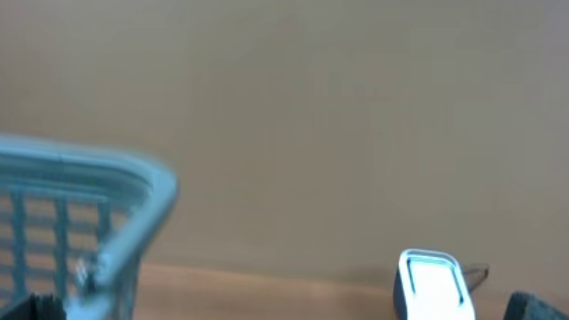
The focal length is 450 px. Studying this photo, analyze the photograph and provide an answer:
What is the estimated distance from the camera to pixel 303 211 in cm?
72.5

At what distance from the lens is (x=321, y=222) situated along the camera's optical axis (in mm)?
730

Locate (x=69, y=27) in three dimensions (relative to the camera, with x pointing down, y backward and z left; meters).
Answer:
(-0.189, -0.637, 0.308)

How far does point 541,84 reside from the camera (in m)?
0.667

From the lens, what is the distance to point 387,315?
26.67 inches

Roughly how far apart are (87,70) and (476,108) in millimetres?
578

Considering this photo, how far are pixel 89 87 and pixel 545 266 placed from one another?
78.0cm

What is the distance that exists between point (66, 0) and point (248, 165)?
35.1 centimetres

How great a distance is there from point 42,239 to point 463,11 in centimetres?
59.2

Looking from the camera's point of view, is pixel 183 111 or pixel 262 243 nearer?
pixel 183 111

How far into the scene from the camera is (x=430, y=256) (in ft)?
2.219

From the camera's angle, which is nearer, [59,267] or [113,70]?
[59,267]

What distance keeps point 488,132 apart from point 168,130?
0.486 metres

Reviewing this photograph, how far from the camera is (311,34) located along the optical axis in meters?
0.645

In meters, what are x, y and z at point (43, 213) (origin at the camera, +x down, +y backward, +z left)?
(0.042, -0.355, 0.192)

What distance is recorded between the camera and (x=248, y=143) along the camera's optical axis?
27.25 inches

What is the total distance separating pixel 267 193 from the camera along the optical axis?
716mm

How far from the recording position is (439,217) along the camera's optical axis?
72.8cm

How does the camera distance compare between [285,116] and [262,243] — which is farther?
[262,243]

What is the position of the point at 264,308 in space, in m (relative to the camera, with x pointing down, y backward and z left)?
(0.214, -0.656, 0.030)

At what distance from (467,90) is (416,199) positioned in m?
0.183
